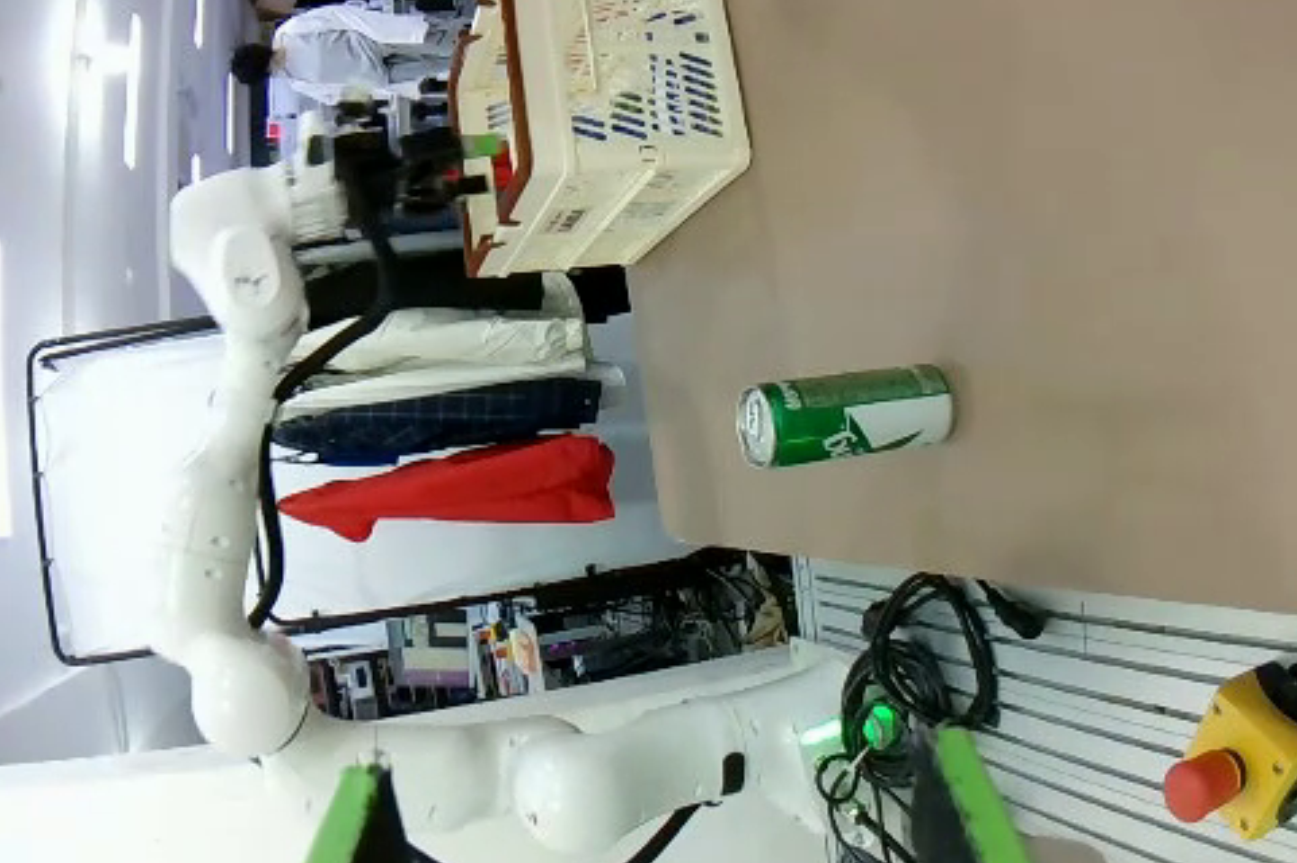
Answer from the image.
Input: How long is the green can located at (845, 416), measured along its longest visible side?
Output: Roughly 14.0 centimeters
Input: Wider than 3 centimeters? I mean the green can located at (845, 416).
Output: Yes
